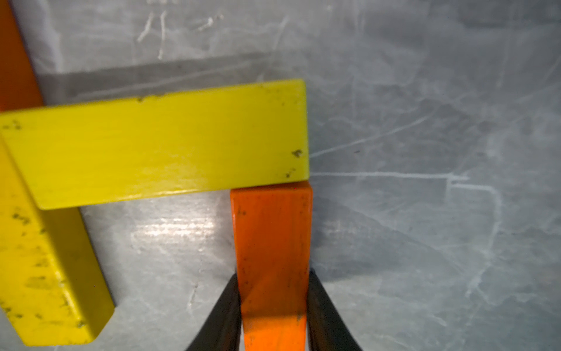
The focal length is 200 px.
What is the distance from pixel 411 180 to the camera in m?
0.084

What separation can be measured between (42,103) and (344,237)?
0.414 feet

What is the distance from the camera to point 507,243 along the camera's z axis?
96 mm

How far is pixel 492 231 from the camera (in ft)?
0.309

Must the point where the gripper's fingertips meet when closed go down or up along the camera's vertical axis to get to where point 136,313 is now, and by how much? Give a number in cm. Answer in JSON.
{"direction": "down", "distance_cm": 1.8}

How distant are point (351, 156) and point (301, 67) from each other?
3.7cm

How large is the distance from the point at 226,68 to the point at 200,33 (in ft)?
0.040

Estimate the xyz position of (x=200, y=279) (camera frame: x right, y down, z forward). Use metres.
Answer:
(-0.036, 0.049, 0.096)

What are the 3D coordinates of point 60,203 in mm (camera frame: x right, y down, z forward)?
(-71, 10, 65)

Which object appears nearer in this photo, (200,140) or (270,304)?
(200,140)

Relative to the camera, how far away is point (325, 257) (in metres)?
0.095

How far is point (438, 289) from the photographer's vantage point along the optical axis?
0.105 metres

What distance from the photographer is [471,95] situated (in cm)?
7.4

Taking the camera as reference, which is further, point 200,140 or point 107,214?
point 107,214

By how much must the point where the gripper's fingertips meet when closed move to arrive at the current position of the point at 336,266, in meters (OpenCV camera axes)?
(0.030, -0.007, 0.002)

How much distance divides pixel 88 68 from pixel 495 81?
0.145 m

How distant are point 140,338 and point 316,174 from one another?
0.414 feet

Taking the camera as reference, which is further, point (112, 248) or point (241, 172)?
point (112, 248)

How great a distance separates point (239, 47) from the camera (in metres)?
0.066

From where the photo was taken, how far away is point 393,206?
87 millimetres

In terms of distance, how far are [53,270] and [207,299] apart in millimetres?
62

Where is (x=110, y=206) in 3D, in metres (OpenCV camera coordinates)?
(-0.069, 0.014, 0.082)

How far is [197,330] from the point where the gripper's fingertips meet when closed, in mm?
54

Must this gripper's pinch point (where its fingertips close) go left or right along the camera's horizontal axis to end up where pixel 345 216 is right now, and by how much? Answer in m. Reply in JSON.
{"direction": "right", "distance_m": 0.031}

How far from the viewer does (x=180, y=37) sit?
0.212 feet
